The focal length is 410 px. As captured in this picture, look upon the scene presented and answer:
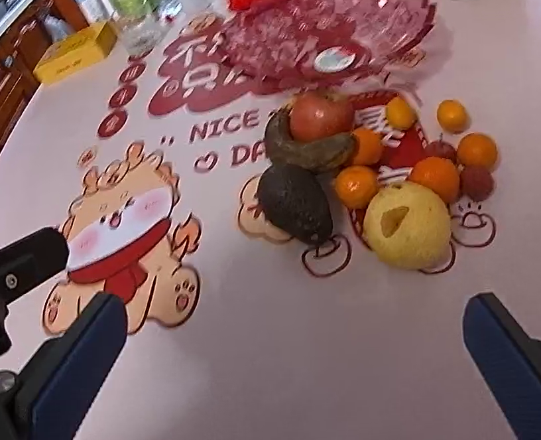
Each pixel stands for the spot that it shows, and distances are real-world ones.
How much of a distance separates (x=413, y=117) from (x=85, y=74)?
65.3cm

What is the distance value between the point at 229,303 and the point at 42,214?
33.9 cm

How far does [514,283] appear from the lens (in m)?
0.29

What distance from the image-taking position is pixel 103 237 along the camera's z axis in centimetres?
45.1

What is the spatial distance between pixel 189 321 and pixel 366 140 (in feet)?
0.77

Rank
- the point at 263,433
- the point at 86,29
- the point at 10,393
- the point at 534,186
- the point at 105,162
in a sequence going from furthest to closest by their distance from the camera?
the point at 86,29 → the point at 105,162 → the point at 534,186 → the point at 263,433 → the point at 10,393

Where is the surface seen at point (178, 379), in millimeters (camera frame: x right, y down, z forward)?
(-82, 141, 331)

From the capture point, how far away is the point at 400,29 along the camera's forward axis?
1.504 feet

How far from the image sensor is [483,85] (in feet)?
1.33

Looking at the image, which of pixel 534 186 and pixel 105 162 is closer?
pixel 534 186

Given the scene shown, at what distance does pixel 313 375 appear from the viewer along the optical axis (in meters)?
0.30

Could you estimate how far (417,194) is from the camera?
29.4 cm

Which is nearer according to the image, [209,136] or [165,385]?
[165,385]

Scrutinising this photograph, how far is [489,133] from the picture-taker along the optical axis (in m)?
0.37

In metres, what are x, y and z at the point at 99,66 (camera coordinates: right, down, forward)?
(-0.351, -0.300, 0.727)

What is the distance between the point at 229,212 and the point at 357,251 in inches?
5.53

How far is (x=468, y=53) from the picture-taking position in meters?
0.44

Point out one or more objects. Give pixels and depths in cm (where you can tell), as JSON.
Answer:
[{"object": "pink glass fruit dish", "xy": [327, 28]}, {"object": "red apple", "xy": [319, 116], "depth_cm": 38.3}, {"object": "yellow pear", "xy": [408, 226], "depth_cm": 28.8}, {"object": "browned banana", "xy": [302, 150], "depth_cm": 37.5}, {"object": "dark avocado", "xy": [295, 202], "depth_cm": 34.5}]
